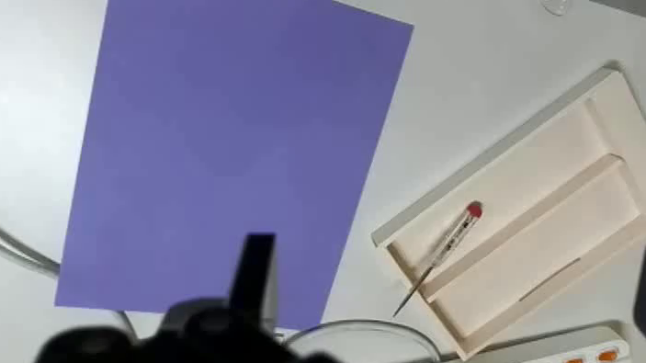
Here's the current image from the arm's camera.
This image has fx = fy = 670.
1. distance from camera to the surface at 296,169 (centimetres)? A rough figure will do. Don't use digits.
Sixty-four centimetres
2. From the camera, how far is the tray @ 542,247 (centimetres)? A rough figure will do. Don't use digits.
Seventy-one centimetres
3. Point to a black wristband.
No black wristband visible
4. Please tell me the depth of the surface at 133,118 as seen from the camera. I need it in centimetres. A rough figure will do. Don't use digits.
Fifty-nine centimetres
